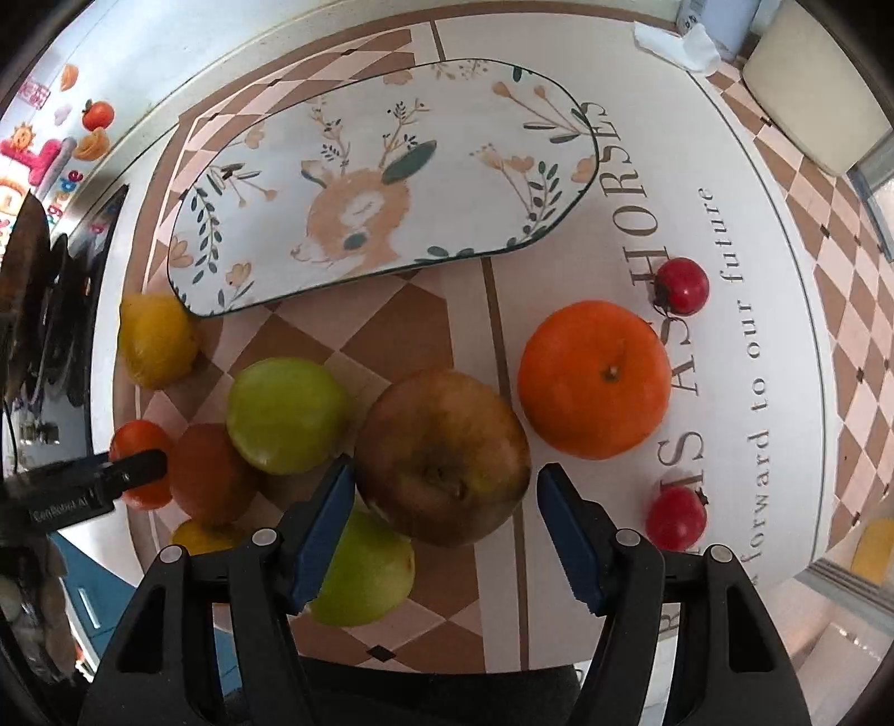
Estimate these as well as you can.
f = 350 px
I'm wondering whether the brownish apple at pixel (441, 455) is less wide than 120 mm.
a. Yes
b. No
a
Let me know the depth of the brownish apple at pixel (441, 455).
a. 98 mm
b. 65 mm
a
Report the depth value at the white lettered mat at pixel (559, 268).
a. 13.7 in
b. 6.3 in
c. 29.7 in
b
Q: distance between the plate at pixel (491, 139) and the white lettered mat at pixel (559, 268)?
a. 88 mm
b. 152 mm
a
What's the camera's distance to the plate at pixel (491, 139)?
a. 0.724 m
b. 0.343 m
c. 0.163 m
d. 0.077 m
c
